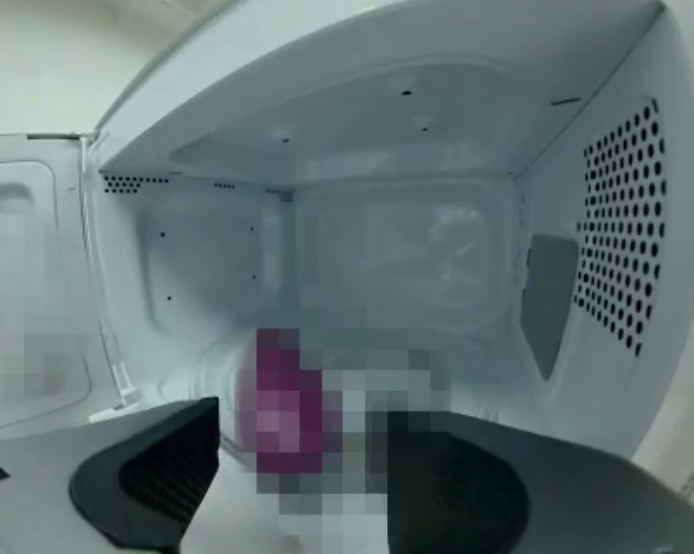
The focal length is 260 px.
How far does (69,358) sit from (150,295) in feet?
0.31

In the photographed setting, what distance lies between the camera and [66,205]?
0.388 feet

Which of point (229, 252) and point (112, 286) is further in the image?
point (229, 252)

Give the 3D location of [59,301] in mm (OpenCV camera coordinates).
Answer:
(-216, 21, 125)

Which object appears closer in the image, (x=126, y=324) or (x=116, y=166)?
(x=116, y=166)

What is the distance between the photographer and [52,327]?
0.395 feet

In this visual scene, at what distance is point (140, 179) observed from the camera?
0.17 metres

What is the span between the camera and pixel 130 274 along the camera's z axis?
17.9 centimetres

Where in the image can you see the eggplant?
[283,410]

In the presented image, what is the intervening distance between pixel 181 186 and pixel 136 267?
0.09 meters

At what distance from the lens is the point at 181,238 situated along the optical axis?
0.763ft

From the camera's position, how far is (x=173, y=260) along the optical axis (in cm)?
22.7

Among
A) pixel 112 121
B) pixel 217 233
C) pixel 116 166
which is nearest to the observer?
pixel 112 121

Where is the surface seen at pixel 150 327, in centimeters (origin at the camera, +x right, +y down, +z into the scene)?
(-18.9, 5.2, 20.6)

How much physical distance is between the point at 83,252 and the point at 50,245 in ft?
0.09

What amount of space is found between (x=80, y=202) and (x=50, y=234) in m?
0.03

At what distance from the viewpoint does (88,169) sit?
12.8 cm

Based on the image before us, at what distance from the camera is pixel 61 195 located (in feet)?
0.37
